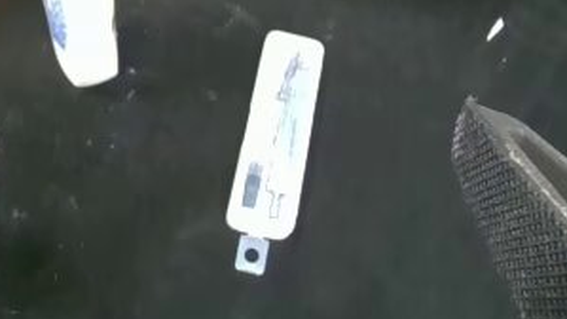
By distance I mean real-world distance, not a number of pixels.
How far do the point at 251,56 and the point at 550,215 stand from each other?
0.29m

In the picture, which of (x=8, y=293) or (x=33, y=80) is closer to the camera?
(x=8, y=293)

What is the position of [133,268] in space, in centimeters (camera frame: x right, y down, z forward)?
(-7.7, 5.6, 30.6)

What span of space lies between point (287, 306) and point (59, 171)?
0.14 m

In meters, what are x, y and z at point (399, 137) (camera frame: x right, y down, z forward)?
(0.065, -0.013, 0.372)

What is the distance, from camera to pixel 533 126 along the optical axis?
1.298ft

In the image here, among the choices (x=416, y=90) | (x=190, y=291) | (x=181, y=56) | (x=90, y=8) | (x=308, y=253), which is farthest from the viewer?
(x=416, y=90)

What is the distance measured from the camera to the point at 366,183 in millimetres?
354

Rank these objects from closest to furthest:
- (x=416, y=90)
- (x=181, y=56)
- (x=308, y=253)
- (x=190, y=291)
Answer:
(x=190, y=291) → (x=308, y=253) → (x=181, y=56) → (x=416, y=90)

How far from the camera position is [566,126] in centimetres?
40.1

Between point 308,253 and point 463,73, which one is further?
point 463,73

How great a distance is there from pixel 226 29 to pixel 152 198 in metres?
0.12

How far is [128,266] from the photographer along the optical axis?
30.6cm

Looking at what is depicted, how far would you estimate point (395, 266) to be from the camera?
337 mm

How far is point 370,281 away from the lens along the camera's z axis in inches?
12.98

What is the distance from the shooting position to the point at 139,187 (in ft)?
1.07

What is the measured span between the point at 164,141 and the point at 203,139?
23mm

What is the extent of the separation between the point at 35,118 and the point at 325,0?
0.20 metres

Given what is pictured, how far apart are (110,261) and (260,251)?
3.08 inches

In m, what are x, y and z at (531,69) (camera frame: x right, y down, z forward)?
(0.153, -0.057, 0.415)

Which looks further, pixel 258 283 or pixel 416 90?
pixel 416 90

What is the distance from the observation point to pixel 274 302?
31.4cm

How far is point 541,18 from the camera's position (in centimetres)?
43.6
